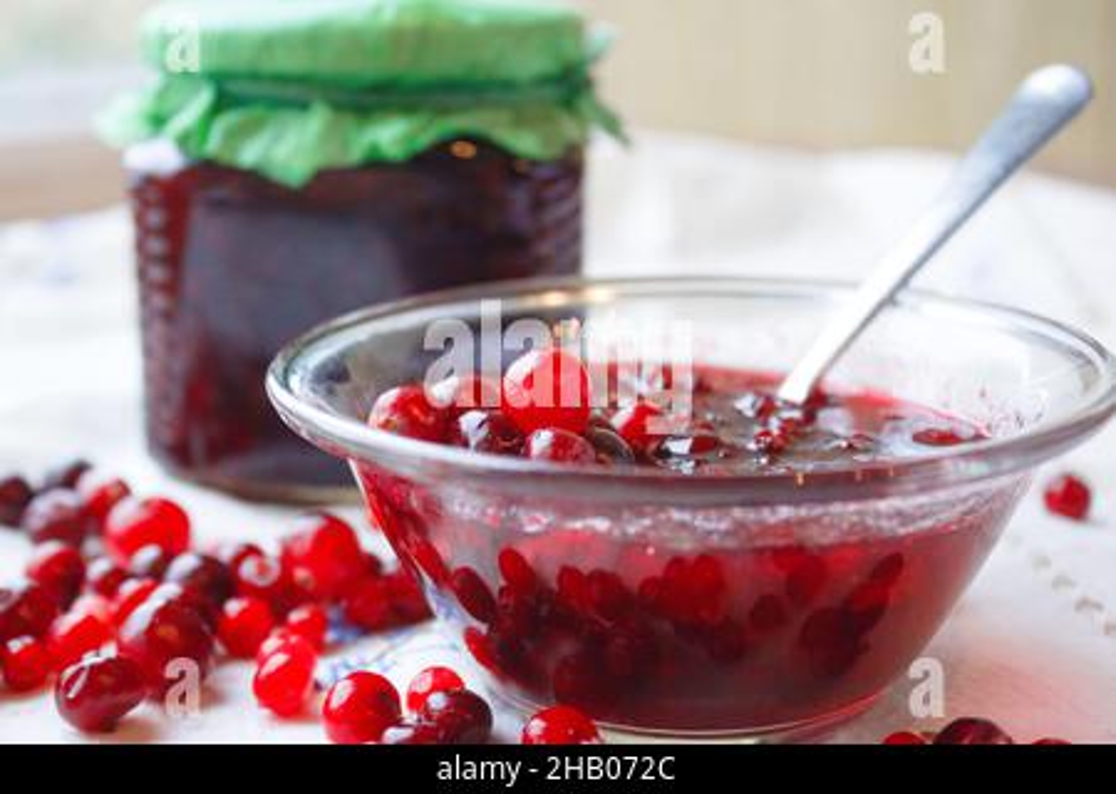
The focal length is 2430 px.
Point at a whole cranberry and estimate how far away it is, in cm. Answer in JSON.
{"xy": [164, 641], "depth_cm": 40.3}
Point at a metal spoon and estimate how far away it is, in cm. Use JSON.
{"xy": [951, 212], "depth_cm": 44.7}
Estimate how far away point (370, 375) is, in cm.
42.3
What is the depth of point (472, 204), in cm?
48.0
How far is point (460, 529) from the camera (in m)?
0.37
